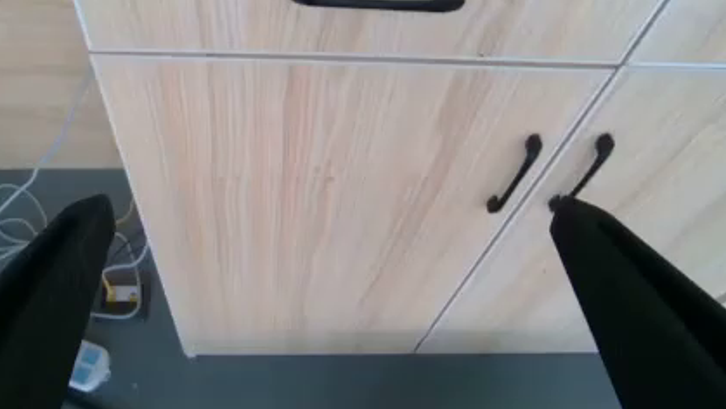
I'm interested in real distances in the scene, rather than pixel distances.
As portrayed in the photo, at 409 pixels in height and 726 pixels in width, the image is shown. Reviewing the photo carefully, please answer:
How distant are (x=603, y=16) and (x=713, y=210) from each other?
383mm

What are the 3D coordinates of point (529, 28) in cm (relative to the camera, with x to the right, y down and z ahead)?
(12.7, -13.5, 47.2)

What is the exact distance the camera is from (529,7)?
0.456 metres

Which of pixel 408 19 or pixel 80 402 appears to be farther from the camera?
pixel 80 402

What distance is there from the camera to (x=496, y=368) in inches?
43.89

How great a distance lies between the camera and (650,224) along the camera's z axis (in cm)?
74.9

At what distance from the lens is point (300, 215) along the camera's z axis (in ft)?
2.129

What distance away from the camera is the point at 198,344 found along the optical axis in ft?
3.053

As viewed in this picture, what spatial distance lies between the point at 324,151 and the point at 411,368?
0.648 meters

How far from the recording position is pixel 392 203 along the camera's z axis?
2.141 ft

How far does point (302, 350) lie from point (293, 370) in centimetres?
7.2

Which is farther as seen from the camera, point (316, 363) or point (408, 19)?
point (316, 363)

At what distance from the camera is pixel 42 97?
1.010 m

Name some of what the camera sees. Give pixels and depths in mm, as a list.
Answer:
- black drawer handle (376, 4): 414 mm
- pale wooden cabinet doors (331, 210): 649 mm

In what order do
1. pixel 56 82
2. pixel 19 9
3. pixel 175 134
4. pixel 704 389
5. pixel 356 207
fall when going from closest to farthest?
pixel 704 389 < pixel 175 134 < pixel 356 207 < pixel 19 9 < pixel 56 82

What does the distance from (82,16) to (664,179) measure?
60.1 cm

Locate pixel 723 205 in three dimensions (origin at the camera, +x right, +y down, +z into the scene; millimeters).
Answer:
(417, 3, 729)

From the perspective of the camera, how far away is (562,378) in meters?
1.125
